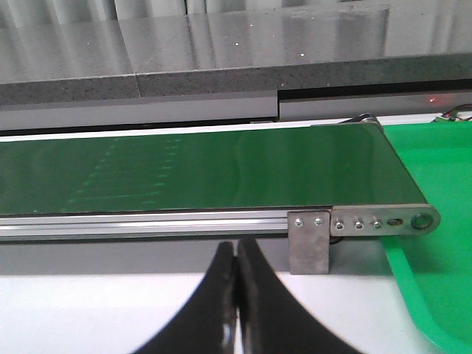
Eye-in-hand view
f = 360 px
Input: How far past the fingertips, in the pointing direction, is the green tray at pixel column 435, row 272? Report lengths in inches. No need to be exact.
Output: Approximately 6 in.
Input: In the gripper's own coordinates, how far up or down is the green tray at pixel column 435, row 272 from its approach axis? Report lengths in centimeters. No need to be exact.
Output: It's 11 cm down.
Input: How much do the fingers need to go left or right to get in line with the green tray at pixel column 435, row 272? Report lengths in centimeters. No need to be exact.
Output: Close to 16 cm right.
